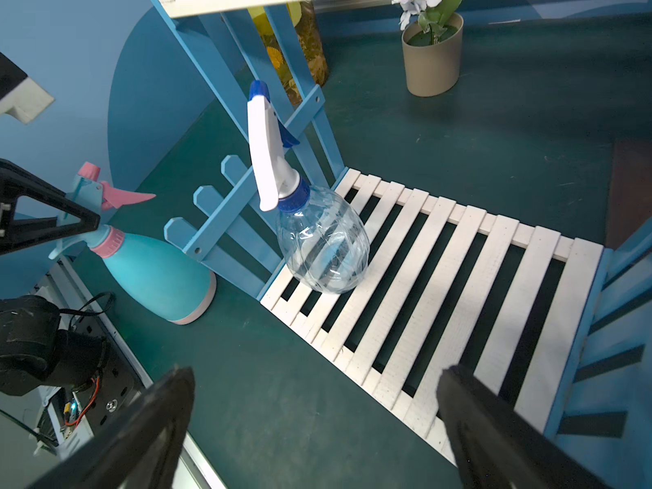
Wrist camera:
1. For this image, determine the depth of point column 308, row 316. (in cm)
about 32.5 cm
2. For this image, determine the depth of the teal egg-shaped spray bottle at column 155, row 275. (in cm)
about 31.9 cm
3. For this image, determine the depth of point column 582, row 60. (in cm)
about 39.8 cm
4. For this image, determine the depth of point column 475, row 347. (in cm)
about 26.8 cm
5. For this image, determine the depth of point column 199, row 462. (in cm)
about 28.9 cm
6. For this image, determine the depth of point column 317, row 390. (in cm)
about 29.0 cm
